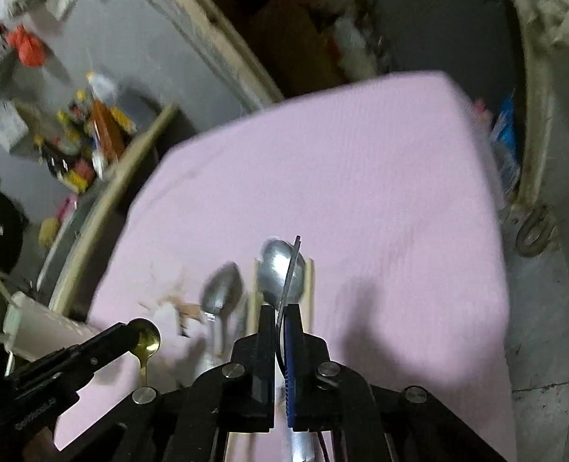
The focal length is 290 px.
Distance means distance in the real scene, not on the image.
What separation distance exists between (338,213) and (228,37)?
0.585m

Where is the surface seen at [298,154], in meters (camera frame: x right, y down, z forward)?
(0.015, -0.076, 0.278)

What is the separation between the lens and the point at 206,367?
0.195m

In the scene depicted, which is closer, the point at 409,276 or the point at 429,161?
the point at 409,276

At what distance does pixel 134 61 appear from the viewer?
0.592 m

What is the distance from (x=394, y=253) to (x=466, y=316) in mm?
63

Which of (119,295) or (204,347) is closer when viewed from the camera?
(204,347)

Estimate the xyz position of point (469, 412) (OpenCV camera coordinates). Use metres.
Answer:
(0.097, 0.091, 0.101)

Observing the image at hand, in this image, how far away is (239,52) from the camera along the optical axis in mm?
587

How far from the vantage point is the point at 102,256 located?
1.800 ft

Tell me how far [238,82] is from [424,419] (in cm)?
73.7

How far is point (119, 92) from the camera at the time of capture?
1.984 ft

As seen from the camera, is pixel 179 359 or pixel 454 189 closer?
pixel 454 189

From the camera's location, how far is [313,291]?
191mm

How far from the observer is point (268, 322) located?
108mm

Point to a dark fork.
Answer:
[290,271]

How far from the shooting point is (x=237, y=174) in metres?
0.308

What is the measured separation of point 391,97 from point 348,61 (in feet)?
4.306
